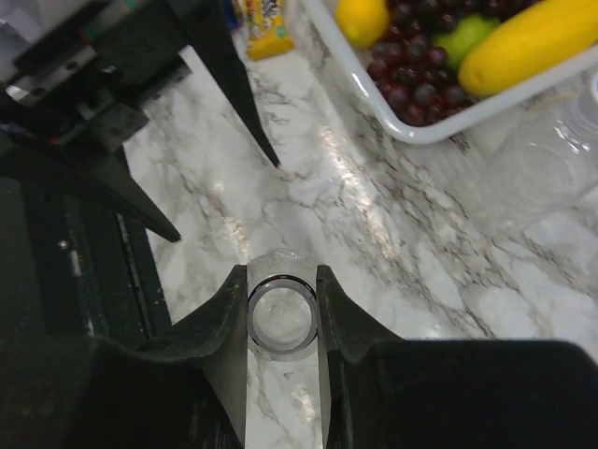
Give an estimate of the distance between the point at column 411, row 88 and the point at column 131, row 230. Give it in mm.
That's roughly 370 millimetres.
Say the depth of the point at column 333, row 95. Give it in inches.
Approximately 17.5 inches.
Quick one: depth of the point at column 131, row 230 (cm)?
The point at column 131, row 230 sits about 46.7 centimetres away.
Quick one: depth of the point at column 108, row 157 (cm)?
Roughly 24.7 centimetres.
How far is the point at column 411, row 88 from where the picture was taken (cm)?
Estimated at 35.0 centimetres.
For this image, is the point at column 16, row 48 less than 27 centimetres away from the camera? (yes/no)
yes
